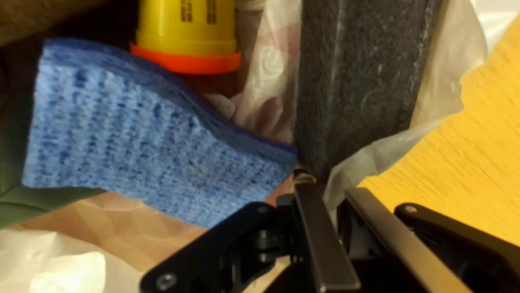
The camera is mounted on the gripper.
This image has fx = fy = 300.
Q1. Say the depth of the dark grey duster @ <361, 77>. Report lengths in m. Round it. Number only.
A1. 0.12

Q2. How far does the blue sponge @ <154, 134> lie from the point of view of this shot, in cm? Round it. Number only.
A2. 12

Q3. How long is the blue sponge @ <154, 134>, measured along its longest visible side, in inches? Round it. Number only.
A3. 4

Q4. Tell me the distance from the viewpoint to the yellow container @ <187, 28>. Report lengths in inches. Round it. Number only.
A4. 5

